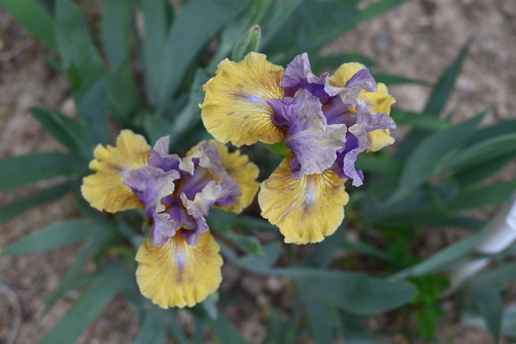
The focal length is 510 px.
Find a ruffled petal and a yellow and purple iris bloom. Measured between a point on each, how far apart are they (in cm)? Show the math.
Ruffled petal: pixel (243, 101), depth ≈ 25.6 cm
Yellow and purple iris bloom: pixel (304, 131), depth ≈ 24.6 cm
Difference across the image ≈ 3.3 cm
Depth difference = 25.6 − 24.6 = 1.0 cm
Total distance = √(difference across the image² + depth difference²) = √(3.3² + 1.0²) = 3.4 cm
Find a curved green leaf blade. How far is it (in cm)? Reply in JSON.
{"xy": [352, 289], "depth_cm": 38.2}
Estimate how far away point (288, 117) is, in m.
0.253
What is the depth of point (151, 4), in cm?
40.6
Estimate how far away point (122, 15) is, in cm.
42.4
